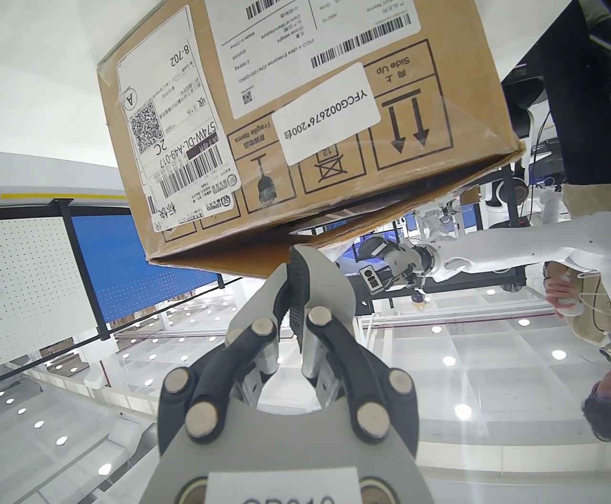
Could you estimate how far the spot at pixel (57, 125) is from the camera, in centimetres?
around 21.3 centimeters

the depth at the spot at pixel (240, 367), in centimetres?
around 6.9 centimeters

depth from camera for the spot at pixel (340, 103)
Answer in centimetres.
around 11.2 centimeters

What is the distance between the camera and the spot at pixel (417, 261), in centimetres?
around 46.5 centimeters

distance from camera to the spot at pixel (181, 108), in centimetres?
around 14.2 centimeters

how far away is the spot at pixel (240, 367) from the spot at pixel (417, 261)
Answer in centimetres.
around 47.5 centimeters

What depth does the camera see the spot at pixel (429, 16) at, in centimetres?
around 9.3 centimeters

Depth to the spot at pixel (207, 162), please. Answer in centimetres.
around 14.3 centimeters

